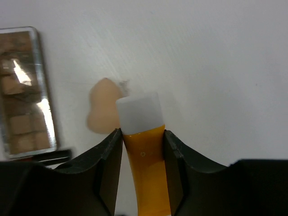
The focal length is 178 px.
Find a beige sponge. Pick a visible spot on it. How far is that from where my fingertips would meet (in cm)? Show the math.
Where the fingertips would meet: at (142, 132), depth ≈ 14.9 cm
Beige sponge: at (102, 110), depth ≈ 16.5 cm
Ahead = object depth - fingertip depth = 16.5 - 14.9 = 1.6 cm
Right of the fingertips ≈ -3.7 cm
Down from the fingertips ≈ -1.8 cm
Total distance = √(ahead² + right² + down²) = √(1.6² + (-3.7)² + (-1.8)²) = 4.4 cm
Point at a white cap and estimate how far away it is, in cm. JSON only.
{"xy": [140, 114], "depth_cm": 13.5}
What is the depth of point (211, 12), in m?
0.204
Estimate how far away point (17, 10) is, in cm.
17.8
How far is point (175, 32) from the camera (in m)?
0.200
